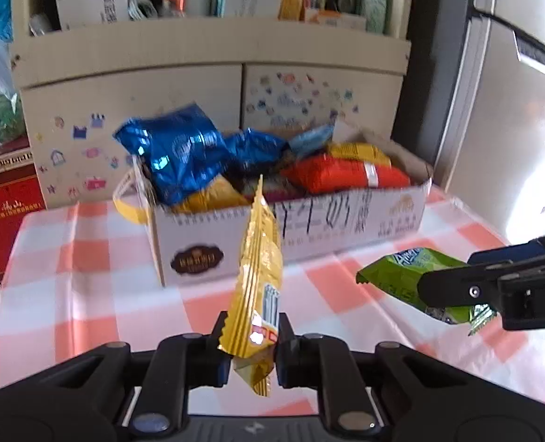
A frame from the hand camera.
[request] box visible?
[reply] Yes
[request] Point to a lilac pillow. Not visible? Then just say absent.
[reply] absent
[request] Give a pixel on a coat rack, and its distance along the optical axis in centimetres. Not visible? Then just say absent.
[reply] absent
